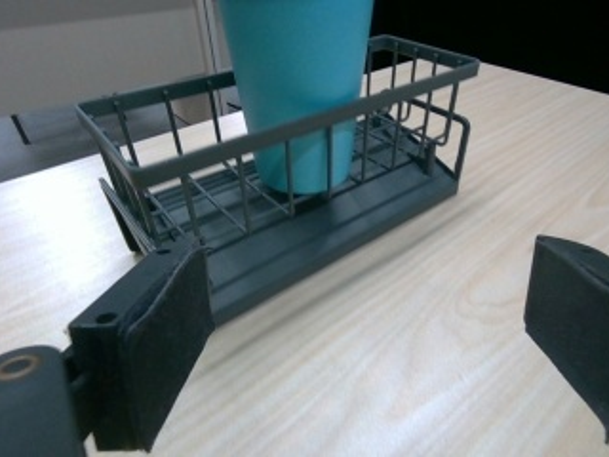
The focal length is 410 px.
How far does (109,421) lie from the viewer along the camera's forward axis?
0.07 m

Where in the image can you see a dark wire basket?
[333, 229]

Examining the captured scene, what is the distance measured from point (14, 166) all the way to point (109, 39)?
0.80 metres

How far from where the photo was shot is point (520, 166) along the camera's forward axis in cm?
37.2

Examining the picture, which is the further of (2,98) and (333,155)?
(2,98)

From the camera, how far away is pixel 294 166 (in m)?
0.23

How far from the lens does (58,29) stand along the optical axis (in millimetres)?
1311

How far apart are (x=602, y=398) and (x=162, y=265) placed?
8.8 cm

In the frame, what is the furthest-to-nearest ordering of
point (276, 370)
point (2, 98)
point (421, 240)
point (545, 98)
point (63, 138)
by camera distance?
point (63, 138) > point (2, 98) > point (545, 98) > point (421, 240) > point (276, 370)

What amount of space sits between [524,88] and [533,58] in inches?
24.65

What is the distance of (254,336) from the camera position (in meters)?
0.23

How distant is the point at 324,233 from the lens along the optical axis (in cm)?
27.0

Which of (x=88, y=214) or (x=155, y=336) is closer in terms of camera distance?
(x=155, y=336)

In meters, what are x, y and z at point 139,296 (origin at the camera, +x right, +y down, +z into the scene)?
(-0.029, 0.012, 0.074)

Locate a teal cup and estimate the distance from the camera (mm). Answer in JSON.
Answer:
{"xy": [299, 86], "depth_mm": 201}

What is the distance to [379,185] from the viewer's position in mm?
304

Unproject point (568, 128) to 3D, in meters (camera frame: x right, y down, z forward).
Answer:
(0.287, -0.109, 0.426)

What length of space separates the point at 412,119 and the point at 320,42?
31.1 cm

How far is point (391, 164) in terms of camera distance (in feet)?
1.02
